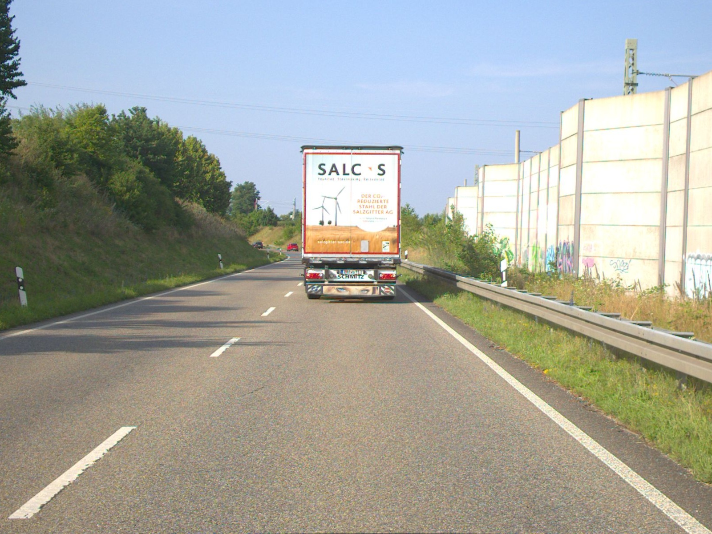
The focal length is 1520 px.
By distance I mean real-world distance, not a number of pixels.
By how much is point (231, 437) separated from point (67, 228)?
4788cm

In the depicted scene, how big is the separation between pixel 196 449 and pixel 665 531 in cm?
438

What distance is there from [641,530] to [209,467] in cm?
350

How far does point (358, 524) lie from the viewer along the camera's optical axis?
332 inches

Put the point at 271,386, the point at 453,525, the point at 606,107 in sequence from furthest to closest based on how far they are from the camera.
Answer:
the point at 606,107
the point at 271,386
the point at 453,525

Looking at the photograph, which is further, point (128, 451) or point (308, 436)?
point (308, 436)

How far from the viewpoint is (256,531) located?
830cm

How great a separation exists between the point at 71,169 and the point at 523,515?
6690 centimetres

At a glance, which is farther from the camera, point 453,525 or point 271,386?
point 271,386

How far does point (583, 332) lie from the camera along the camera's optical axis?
65.3ft

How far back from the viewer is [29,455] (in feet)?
36.8

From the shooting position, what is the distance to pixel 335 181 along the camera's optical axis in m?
38.4

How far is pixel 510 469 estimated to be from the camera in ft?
34.8

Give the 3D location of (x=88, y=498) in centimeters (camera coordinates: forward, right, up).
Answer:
(923, -162, -139)

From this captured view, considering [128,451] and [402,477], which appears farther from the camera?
[128,451]

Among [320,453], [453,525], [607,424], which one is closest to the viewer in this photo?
[453,525]

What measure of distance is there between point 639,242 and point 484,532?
39414mm

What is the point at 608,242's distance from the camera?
48518 millimetres

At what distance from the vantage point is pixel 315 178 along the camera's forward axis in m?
38.5

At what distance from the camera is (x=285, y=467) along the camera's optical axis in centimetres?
1070

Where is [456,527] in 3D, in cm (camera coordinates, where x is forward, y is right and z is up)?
(847, 56, -144)

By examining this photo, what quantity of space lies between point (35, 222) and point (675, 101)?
22053 millimetres

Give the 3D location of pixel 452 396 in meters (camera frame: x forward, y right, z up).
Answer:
(16.03, 1.02, -1.35)
